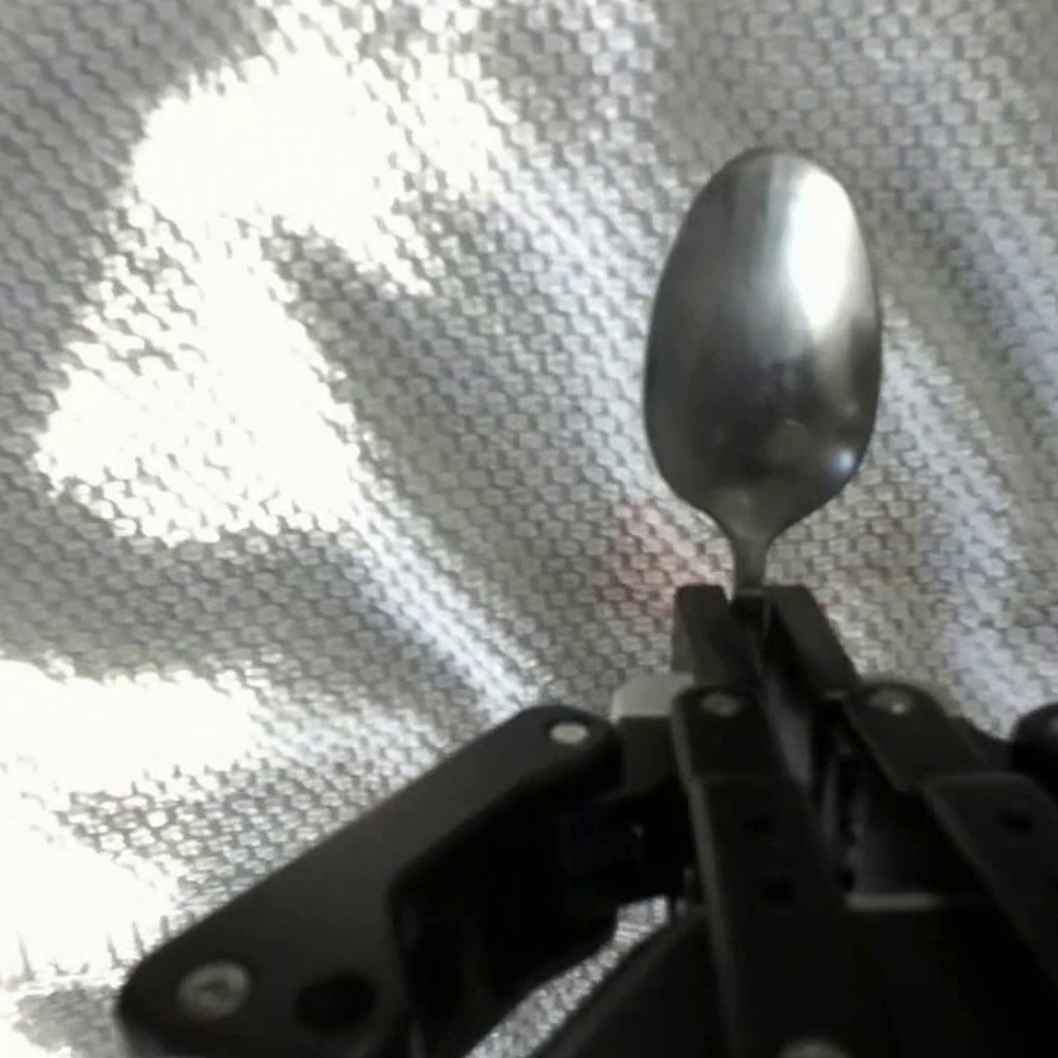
- Measure longest side of the spoon. No need to be exact.
- ~62 mm
- From this vantage point, how far off is the spoon? No need to be exact.
- ~152 mm
- Width across the spoon, please. No need to be exact.
- ~34 mm
- If you stretched a string from the towel at (x=490, y=384) straight to the spoon at (x=763, y=332), how long would it be? No need to be exact.
- ~61 mm
